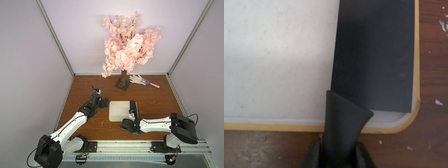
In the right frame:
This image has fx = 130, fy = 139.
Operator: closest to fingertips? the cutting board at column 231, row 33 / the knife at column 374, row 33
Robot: It would be the knife.
